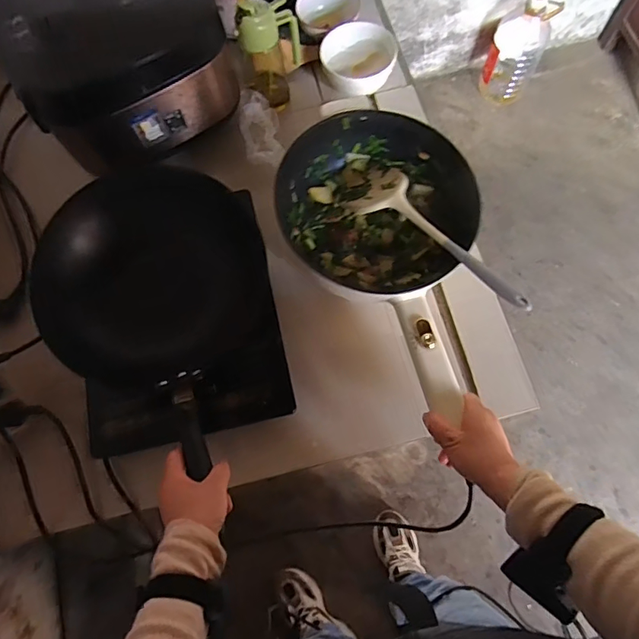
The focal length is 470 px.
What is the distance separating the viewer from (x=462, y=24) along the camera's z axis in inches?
58.15

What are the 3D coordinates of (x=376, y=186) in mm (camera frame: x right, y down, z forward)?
(83, -192, 682)

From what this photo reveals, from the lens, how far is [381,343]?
0.706 meters

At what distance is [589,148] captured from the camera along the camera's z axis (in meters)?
1.565

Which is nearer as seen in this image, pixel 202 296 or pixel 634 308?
pixel 202 296

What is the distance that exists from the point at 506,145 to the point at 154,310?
135.8cm

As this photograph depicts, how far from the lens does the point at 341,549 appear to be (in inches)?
48.33

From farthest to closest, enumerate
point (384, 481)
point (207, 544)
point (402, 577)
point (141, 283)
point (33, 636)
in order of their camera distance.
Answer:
point (384, 481) → point (402, 577) → point (33, 636) → point (141, 283) → point (207, 544)

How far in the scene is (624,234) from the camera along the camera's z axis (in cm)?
145.2

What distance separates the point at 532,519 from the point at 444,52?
1565mm

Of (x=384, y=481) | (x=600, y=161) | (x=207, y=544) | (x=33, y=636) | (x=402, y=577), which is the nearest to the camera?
(x=207, y=544)

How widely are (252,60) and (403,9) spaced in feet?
2.775

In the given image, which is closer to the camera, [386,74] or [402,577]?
[386,74]

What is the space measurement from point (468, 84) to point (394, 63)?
39.94 inches

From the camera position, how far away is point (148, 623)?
39.8 cm

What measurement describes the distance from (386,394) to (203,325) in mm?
280

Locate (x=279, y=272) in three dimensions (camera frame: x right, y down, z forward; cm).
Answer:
(-6.1, -7.1, 71.6)

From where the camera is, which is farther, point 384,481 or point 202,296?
point 384,481

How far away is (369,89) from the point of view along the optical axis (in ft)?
2.647

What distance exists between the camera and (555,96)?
62.28 inches

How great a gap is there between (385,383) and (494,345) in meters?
0.173

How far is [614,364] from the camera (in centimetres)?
131.2

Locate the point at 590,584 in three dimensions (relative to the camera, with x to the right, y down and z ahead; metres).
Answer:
(0.222, 0.217, 0.387)
